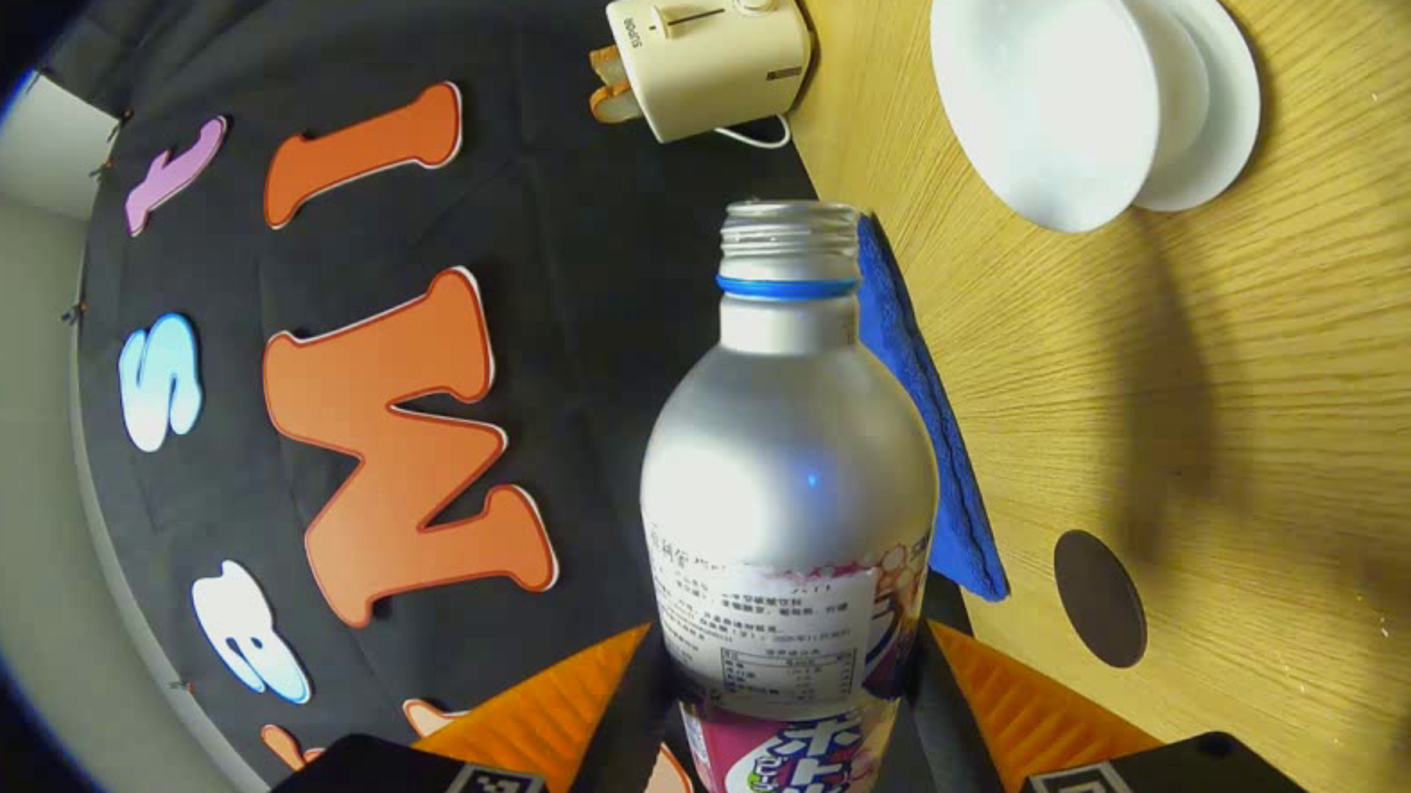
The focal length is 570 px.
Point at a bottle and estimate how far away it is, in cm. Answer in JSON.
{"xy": [791, 470], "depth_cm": 9.0}
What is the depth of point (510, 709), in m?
0.090
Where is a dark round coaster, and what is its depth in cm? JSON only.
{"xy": [1094, 614], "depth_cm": 24.5}
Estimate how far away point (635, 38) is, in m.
0.331
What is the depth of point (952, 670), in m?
0.111
